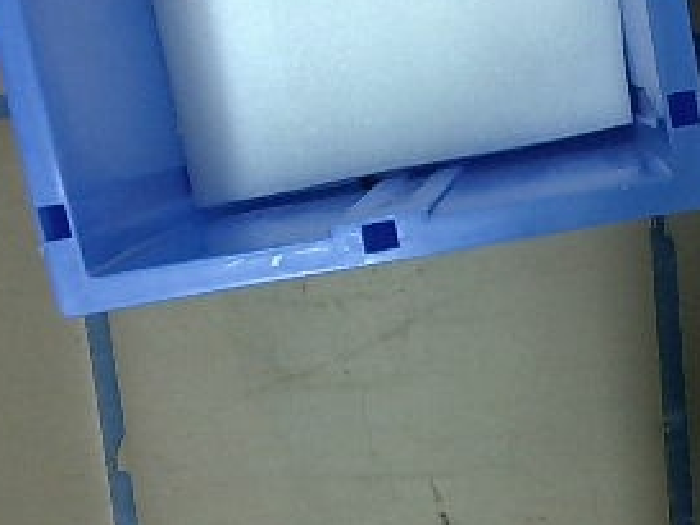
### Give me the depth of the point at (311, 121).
452 millimetres

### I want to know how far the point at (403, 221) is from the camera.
347 millimetres

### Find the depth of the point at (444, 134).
445 millimetres

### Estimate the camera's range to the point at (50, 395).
535 millimetres

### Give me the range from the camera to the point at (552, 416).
497 millimetres

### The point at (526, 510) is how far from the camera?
507 millimetres

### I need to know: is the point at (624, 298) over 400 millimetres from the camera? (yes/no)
yes

